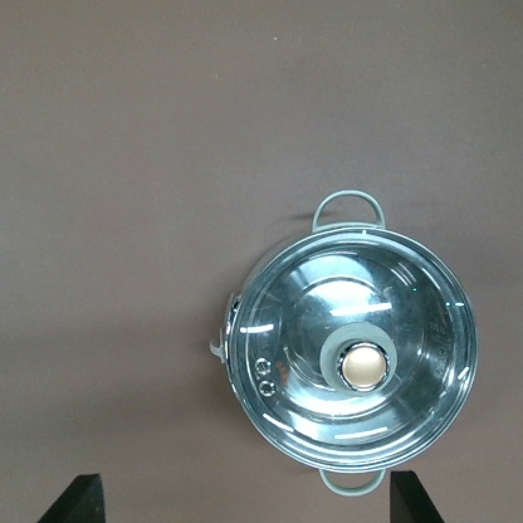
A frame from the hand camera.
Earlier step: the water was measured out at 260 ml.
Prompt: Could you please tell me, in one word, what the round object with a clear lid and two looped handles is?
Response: Pot

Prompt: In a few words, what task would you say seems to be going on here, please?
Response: Possibly handling cookware

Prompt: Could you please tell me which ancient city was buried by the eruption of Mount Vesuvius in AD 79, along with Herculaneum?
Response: Pompeii

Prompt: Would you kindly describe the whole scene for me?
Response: The view looks down on a plain brownish surface with a lidded pot resting on it. The pot has a transparent lid with a pale round knob and two light looped handles. Two dark gripper fingers are visible at the bottom edge.

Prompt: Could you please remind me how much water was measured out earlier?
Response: 260 ml

Prompt: Planning a pinch grasp on the pot located at <351, 365>: how wide is it (cm)? Number only.
Response: 23.8

